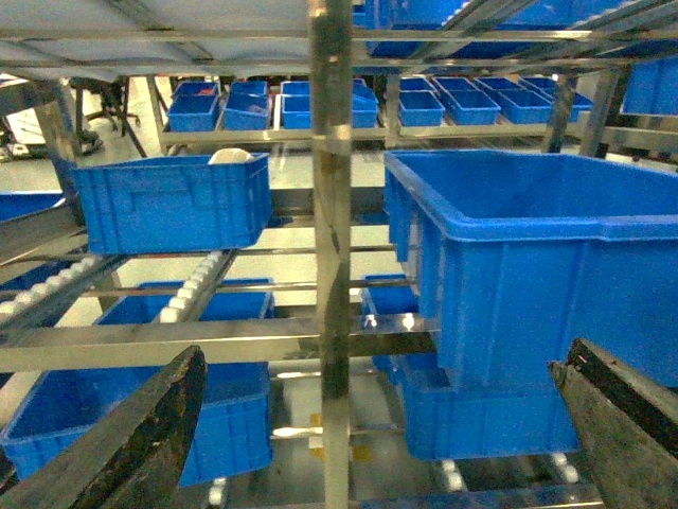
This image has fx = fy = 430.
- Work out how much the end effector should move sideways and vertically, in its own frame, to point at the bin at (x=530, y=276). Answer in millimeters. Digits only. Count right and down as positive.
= +142, +118
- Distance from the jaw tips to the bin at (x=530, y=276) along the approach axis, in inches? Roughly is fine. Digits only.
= 9
